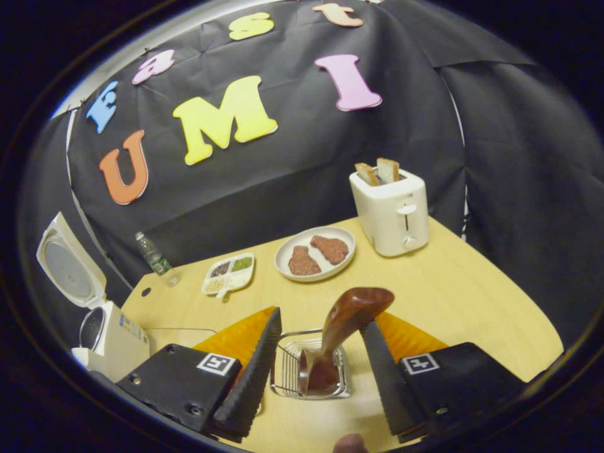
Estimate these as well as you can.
> How far apart are the wooden table seen at (468, 302) and the toaster seen at (392, 211) in real space, point to point? [metres]
roughly 0.233 metres
> How far from the camera would you say the bottle seen at (156, 258) is? [metres]
roughly 0.519 metres
> Which one is deeper in the image, the toaster seen at (392, 211) or the point at (170, 136)?
the point at (170, 136)
> Quick one: depth of the divided dish seen at (229, 274)? [metres]
roughly 0.521 metres
> Which is at a greater distance from the camera, the wooden table seen at (468, 302) or the point at (277, 83)?
the point at (277, 83)
> What is the depth value of the point at (401, 201)? [metres]
roughly 0.329 metres
> How far away from the viewer does the point at (317, 363) sit? [metres]
roughly 0.141 metres
> I need to know if the point at (316, 293) is closer than 0.2 metres to the camera. Answer yes or no.
no
